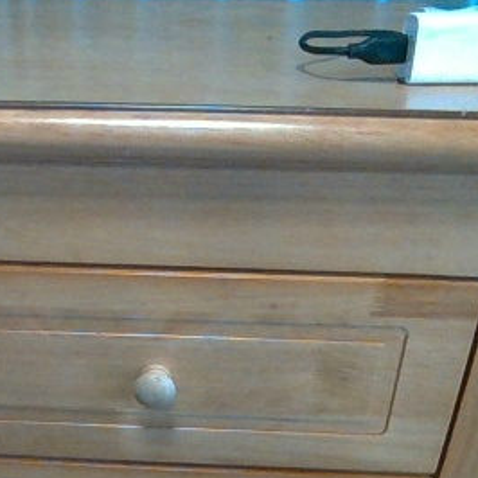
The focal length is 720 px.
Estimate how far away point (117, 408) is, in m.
0.46
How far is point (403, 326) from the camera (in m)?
0.41
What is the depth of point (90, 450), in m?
0.48
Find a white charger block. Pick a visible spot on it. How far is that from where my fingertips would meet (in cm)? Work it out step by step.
Where the fingertips would meet: at (208, 469), depth ≈ 10.0 cm
White charger block: at (451, 49), depth ≈ 38.8 cm
Ahead = object depth - fingertip depth = 38.8 - 10.0 = 28.8 cm
Right of the fingertips ≈ 15.5 cm
Down from the fingertips ≈ -16.4 cm
Total distance = √(ahead² + right² + down²) = √(28.8² + 15.5² + (-16.4)²) = 36.6 cm
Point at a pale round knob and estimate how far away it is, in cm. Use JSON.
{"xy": [157, 390], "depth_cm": 42.3}
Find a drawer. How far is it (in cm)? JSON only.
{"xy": [333, 372], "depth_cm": 43.2}
